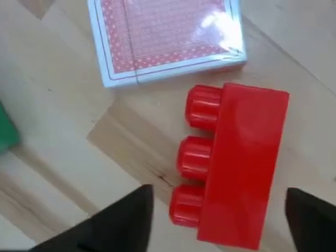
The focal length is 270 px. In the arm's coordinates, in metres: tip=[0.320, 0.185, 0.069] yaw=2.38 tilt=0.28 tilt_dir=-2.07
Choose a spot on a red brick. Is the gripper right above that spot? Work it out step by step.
Red brick: pixel (232, 166)
Spot straight below the gripper: (219, 174)
Offset right in the image ~ 0.007 m
Offset up in the image ~ 0.005 m
Image right, in the arm's axes = (cos(yaw), sin(yaw)) = (cos(2.38), sin(2.38)) = (-0.724, 0.690)
Image up, in the arm's axes = (-sin(yaw), cos(yaw)) = (-0.690, -0.724)
Move = offset right * image right + offset up * image up = 0.007 * (-0.724, 0.690) + 0.005 * (-0.690, -0.724) = (-0.009, 0.001) m
Target = tip + move = (0.320, 0.185) + (-0.009, 0.001) = (0.311, 0.186) m
Distance to move = sqrt((-0.009)**2 + 0.001**2) = 0.009 m
Lined up (within 0.02 m)? 0.009 < 0.02, so yes
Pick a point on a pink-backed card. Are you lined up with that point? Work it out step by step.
Pink-backed card: pixel (165, 37)
Spot straight below the gripper: (219, 174)
Offset right in the image ~ -0.033 m
Offset up in the image ~ 0.081 m
Image right, in the arm's axes = (cos(yaw), sin(yaw)) = (cos(2.38), sin(2.38)) = (-0.724, 0.690)
Image up, in the arm's axes = (-sin(yaw), cos(yaw)) = (-0.690, -0.724)
Move = offset right * image right + offset up * image up = -0.033 * (-0.724, 0.690) + 0.081 * (-0.690, -0.724) = (-0.032, -0.081) m
Target = tip + move = (0.320, 0.185) + (-0.032, -0.081) = (0.288, 0.104) m
Distance to move = sqrt((-0.032)**2 + (-0.081)**2) = 0.087 m
Lined up (within 0.02 m)? 0.087 >= 0.02, so no
